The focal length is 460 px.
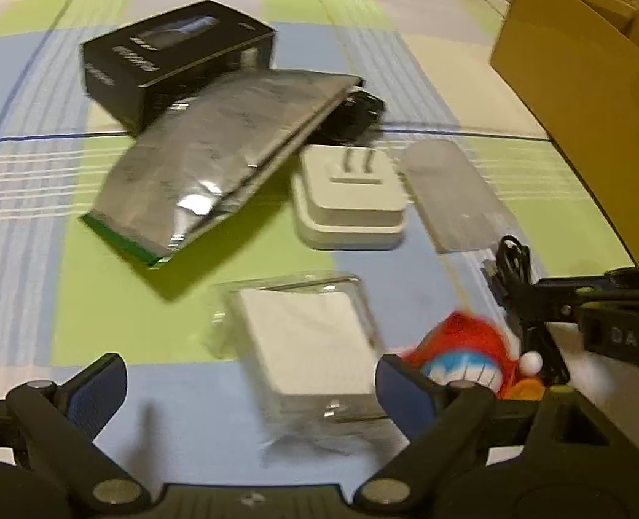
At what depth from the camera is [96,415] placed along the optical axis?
4.18 inches

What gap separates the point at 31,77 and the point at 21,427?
0.348 meters

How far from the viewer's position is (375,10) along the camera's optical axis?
48.2 cm

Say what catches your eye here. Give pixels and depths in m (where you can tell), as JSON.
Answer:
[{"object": "black box", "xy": [176, 48], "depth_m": 0.279}, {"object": "silver foil pouch", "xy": [204, 167], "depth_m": 0.220}, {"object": "clear flat sleeve", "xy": [456, 195]}, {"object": "white charger", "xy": [348, 201], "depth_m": 0.246}, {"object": "red toy", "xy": [468, 352], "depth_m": 0.185}]

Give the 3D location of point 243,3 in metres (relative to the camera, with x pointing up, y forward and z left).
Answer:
(0.275, 0.434, 0.074)

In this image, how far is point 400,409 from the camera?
12.0 centimetres

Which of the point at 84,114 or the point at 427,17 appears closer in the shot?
the point at 84,114

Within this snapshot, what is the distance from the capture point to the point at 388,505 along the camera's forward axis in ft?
0.197

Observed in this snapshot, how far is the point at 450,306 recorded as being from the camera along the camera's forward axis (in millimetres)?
252

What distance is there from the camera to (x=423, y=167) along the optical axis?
32.2cm

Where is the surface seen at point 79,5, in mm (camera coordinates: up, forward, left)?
(275, 388, 248)

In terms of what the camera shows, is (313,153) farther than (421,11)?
No

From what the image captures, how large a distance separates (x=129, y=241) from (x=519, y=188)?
283 mm

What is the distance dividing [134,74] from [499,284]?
25.4 centimetres

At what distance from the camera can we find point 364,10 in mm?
478

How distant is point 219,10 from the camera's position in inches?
12.76

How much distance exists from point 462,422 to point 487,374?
0.108m

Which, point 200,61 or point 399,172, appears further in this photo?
point 399,172
